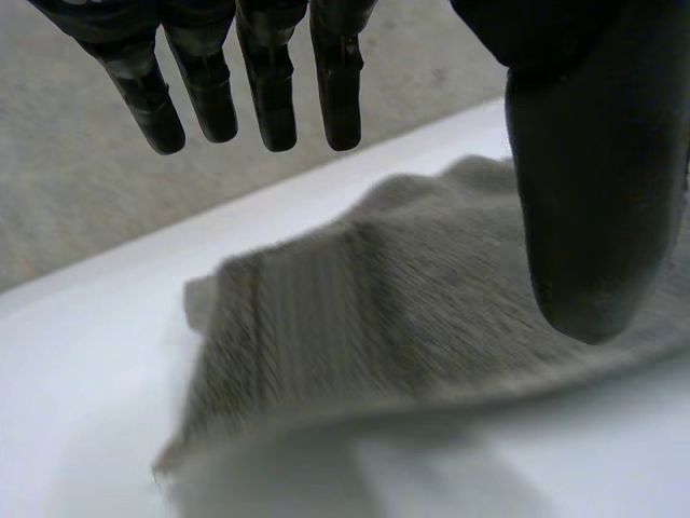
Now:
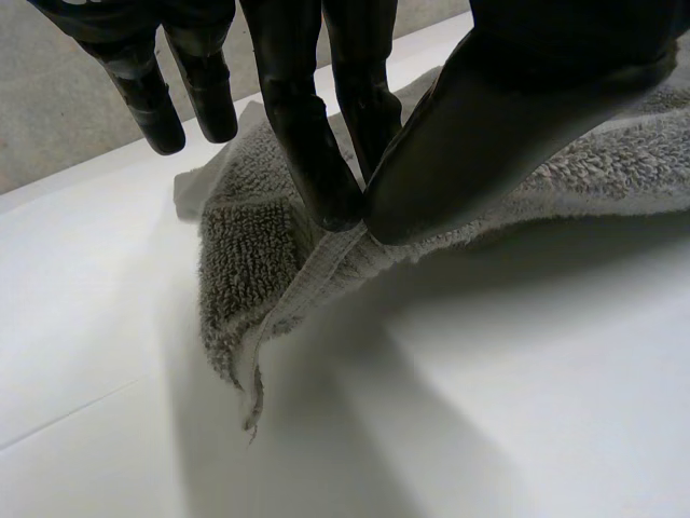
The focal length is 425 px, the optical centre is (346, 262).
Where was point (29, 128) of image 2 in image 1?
[57, 218]
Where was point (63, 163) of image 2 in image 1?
[87, 251]
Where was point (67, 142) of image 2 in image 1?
[93, 231]
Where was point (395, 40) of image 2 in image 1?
[432, 124]
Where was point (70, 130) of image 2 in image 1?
[98, 218]
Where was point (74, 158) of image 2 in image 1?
[99, 246]
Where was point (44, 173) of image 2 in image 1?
[67, 262]
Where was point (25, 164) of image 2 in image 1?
[49, 253]
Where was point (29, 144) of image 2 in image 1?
[55, 233]
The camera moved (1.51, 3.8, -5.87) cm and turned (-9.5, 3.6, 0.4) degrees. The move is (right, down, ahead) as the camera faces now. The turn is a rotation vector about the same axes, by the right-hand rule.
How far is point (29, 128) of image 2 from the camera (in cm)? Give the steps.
Same point in image 1: (57, 218)
Lens distortion: small
Without the rotation = (57, 218) rotated by (9.5, -3.6, -0.4) degrees = (5, 143)
Shift in x = 5 - 29 = -24 px
Pixels from centre = 5 - 346 = -341 px
Depth = (focal length * move right - pixels from centre * move ahead) / shift = (425 * 1.51 - (-341) * (-5.87)) / (-24) = (641.75 - 2001.67) / (-24) = -1359.92 / (-24) = 56.7 cm
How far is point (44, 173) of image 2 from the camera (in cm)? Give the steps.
Same point in image 1: (67, 262)
Lens distortion: small
Without the rotation = (67, 262) rotated by (9.5, -3.6, -0.4) degrees = (23, 191)
Shift in x = 23 - 44 = -21 px
Pixels from centre = 23 - 346 = -323 px
Depth = (focal length * move right - pixels from centre * move ahead) / shift = (425 * 1.51 - (-323) * (-5.87)) / (-21) = (641.75 - 1896.01) / (-21) = -1254.26 / (-21) = 59.7 cm
